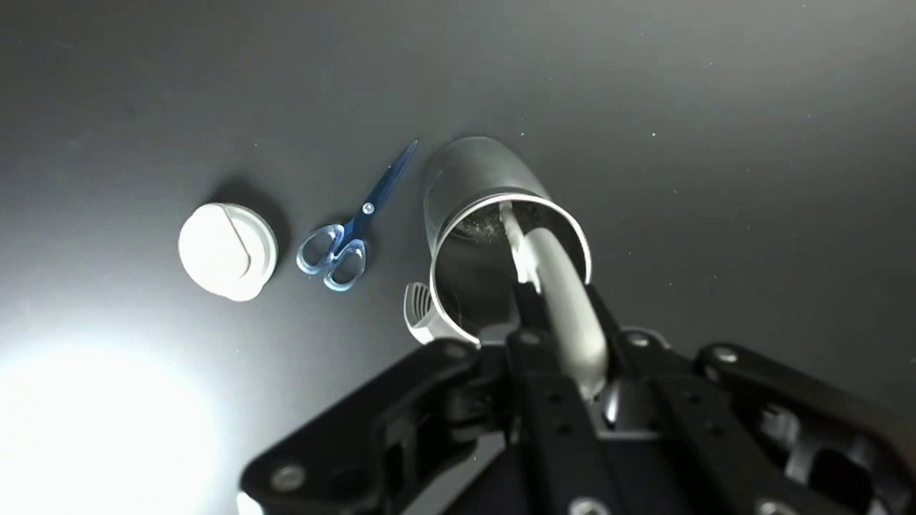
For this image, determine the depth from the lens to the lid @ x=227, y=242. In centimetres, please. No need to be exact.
About 48 centimetres.
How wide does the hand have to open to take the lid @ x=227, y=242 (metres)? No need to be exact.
Looks like 0.09 metres.
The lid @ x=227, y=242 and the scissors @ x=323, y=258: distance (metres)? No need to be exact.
The distance is about 0.09 metres.
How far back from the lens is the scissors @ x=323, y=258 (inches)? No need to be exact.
20 inches.
